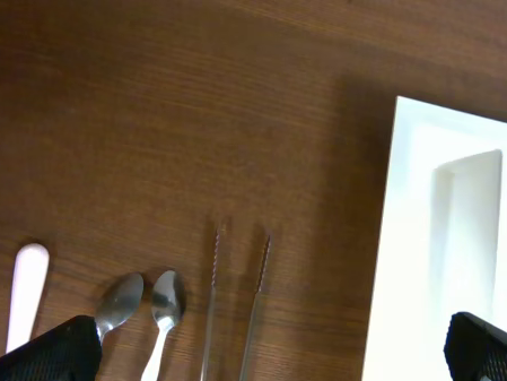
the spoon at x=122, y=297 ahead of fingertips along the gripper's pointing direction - 140 mm
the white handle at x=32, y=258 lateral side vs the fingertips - left
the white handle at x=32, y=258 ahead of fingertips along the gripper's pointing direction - 154 mm
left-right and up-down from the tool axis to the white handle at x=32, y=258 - left 181 mm, down 83 mm
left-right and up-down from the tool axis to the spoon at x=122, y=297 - left 113 mm, down 108 mm
